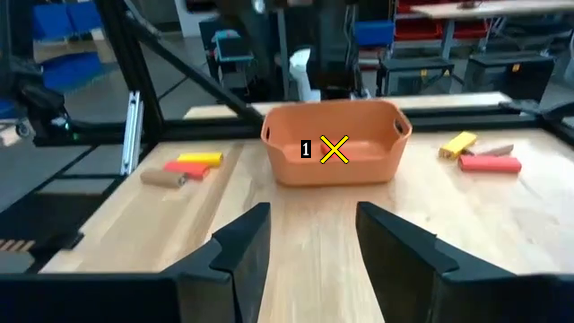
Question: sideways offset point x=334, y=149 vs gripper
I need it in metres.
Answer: 0.063 m right

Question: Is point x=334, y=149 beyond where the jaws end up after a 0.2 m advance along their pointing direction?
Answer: yep

